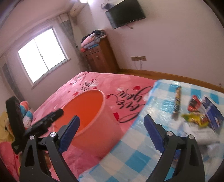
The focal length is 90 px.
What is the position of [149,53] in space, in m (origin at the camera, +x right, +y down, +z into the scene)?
(0.644, -0.692, 1.319)

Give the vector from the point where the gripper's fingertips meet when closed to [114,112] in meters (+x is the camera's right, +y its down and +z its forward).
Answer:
(0.008, 0.083, 0.393)

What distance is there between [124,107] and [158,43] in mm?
1201

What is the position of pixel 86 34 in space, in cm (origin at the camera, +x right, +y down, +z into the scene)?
(-80.4, -178.0, 210.3)

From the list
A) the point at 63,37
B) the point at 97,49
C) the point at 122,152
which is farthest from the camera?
the point at 63,37

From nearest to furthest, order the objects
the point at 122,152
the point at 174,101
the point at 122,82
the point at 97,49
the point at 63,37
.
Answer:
the point at 122,152 → the point at 174,101 → the point at 122,82 → the point at 97,49 → the point at 63,37

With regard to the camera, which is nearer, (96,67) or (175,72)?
(175,72)

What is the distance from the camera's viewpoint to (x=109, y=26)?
143.0 centimetres

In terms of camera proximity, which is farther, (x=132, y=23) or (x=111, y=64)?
(x=111, y=64)

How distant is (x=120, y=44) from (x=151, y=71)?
85.5cm

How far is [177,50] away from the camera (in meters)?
0.890

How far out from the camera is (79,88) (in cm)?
100.0

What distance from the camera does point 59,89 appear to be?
4.648ft

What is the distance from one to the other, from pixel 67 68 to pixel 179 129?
9.362 ft

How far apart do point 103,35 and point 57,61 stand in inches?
66.09

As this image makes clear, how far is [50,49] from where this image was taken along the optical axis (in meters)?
1.886

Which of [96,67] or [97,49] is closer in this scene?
[97,49]

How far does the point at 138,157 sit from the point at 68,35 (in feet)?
9.821

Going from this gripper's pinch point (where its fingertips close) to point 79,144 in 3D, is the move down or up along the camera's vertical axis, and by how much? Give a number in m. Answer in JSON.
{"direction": "down", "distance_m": 0.100}

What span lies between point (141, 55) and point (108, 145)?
1.602 m

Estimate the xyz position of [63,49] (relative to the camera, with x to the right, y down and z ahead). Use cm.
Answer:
(-152.4, -135.1, 211.0)

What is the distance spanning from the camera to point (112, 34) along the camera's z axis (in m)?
1.558

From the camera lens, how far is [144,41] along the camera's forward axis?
1.214 meters

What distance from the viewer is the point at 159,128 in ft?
0.261

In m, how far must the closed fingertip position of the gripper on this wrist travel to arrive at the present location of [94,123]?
0.076

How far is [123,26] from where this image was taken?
4.077ft

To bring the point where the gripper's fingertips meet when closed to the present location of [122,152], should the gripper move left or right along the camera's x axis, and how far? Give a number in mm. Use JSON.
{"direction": "right", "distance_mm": 28}
